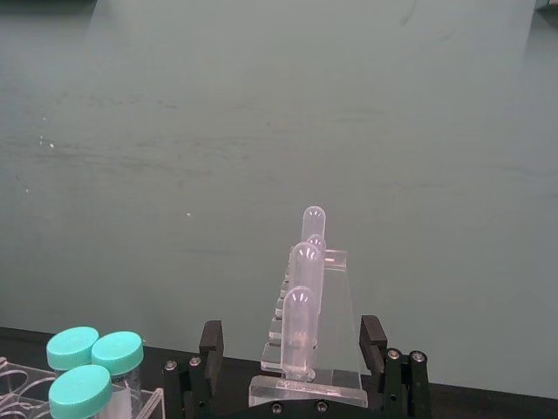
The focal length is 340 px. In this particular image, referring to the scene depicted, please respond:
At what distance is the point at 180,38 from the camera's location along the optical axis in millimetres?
662

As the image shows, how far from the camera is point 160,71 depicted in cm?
68.5

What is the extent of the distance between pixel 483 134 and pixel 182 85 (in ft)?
1.918

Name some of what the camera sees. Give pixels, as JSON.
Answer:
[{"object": "stand", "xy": [336, 271]}]

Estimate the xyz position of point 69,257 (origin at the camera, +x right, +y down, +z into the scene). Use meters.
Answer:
(-0.511, 0.114, 0.835)

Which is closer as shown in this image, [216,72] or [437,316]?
[216,72]

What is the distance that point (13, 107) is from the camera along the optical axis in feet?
2.465

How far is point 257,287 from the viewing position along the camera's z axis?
0.799 m

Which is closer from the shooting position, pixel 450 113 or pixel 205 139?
pixel 450 113

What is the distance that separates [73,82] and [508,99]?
85.5cm

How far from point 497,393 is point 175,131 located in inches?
26.66

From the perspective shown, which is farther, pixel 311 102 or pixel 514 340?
pixel 514 340

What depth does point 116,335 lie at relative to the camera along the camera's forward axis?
25.6cm

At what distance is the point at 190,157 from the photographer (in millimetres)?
728

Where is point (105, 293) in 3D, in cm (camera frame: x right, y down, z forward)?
(-43.0, 20.8, 85.4)

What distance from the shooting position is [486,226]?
26.65 inches

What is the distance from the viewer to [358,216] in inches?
28.03

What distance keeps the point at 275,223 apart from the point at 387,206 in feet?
0.770
